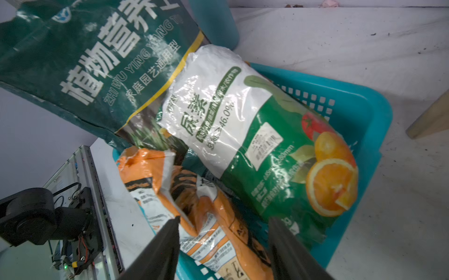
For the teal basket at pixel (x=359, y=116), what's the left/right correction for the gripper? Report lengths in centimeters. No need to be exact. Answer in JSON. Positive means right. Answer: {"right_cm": 15}
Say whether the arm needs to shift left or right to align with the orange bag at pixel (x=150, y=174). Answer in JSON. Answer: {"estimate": "left"}
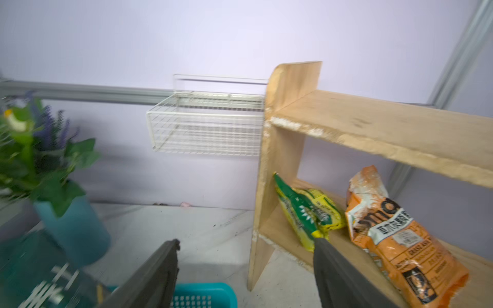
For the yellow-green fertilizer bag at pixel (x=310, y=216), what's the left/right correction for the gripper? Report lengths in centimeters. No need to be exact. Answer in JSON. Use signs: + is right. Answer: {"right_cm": 9}
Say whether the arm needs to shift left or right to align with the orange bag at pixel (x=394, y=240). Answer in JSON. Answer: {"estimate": "right"}
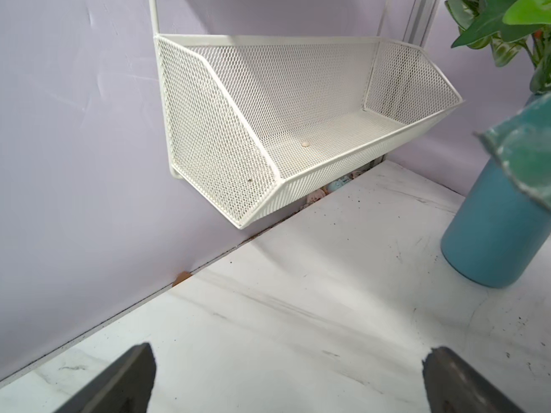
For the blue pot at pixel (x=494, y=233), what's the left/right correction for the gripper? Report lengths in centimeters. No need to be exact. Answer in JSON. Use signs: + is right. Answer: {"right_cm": 23}
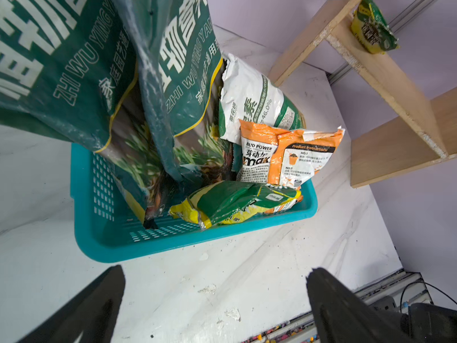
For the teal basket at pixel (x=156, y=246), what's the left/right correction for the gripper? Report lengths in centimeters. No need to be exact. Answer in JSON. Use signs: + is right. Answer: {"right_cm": -7}
